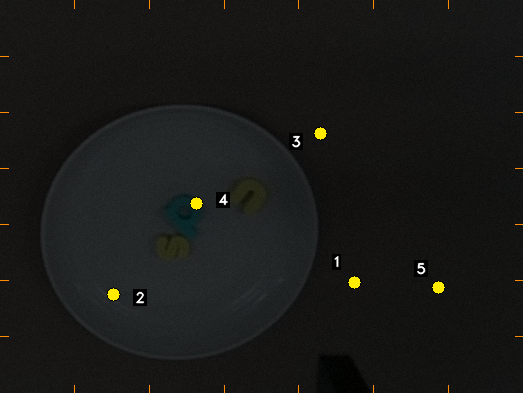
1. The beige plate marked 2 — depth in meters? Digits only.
0.517
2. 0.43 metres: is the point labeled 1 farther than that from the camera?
Yes
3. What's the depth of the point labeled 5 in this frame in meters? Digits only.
0.566
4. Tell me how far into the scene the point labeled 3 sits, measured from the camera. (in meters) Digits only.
0.505
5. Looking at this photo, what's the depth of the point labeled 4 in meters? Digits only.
0.498
